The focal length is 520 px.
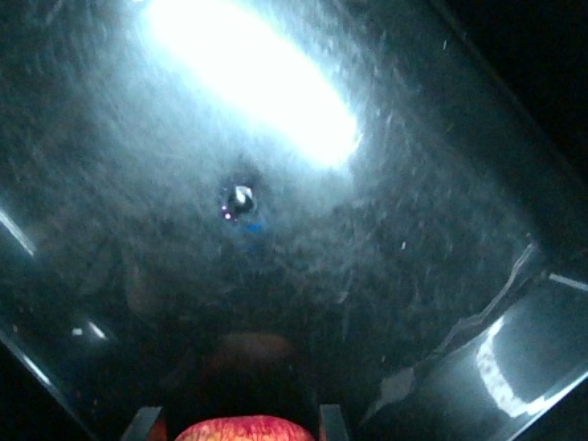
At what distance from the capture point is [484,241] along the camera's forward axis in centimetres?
20.2

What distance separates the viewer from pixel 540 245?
8.01 inches

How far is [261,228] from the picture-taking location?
0.649 feet

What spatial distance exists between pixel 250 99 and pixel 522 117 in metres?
0.103

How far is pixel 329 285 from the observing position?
0.200 m

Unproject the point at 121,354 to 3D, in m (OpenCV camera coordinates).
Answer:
(-0.068, 0.053, 0.198)

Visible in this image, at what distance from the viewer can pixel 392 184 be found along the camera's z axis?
0.654 ft

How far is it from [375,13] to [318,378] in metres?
0.141

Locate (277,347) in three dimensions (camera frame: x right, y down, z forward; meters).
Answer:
(-0.007, 0.050, 0.201)

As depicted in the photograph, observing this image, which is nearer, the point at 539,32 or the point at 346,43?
the point at 539,32

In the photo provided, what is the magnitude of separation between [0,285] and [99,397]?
0.059 m

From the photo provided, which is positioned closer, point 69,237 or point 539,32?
point 539,32

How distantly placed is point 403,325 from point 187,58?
5.18 inches

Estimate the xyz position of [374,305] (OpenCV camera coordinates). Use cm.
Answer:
(3.1, 3.3, 20.1)

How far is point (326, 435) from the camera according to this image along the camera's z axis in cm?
13.8

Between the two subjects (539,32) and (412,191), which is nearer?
(539,32)

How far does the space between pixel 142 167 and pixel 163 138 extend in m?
0.014

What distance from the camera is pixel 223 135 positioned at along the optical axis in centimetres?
19.5

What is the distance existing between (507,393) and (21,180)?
20.9 cm

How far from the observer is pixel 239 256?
19.8 centimetres

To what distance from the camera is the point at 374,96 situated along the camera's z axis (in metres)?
0.197
